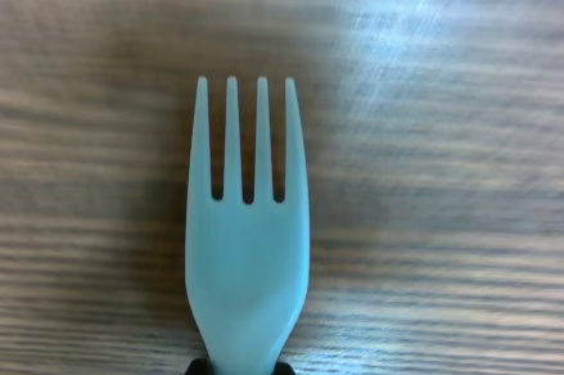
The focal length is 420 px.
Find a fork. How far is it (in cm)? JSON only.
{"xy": [248, 238], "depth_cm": 8.4}
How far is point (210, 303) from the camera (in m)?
0.08
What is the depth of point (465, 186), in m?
0.09
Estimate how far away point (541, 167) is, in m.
0.09
